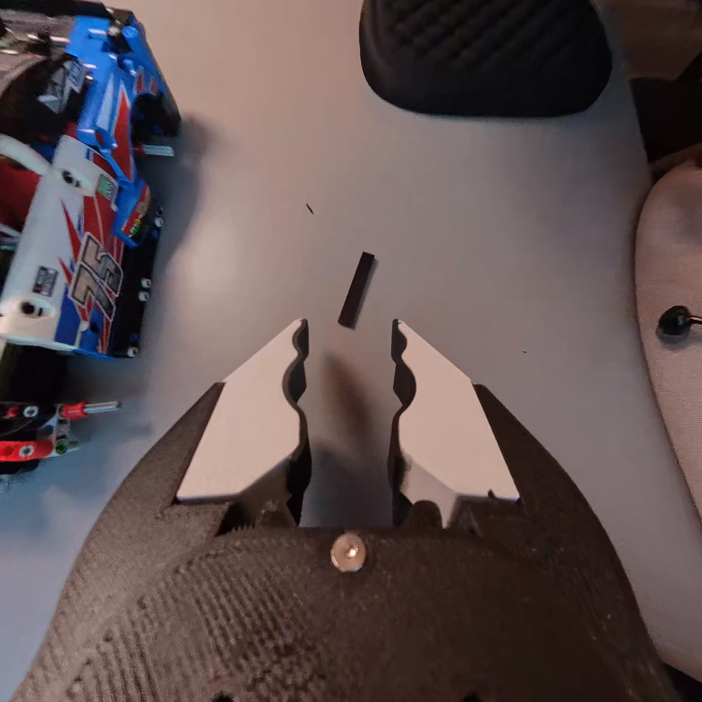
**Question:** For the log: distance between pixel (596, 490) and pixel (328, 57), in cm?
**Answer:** 33.7 centimetres.

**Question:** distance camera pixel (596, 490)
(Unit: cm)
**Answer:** 15.8 centimetres.

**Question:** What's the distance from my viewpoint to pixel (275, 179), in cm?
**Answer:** 19.4 centimetres.

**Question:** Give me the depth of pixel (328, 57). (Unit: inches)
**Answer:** 8.8 inches.

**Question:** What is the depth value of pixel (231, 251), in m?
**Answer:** 0.180 metres.

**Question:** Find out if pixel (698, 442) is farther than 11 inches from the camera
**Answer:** No.

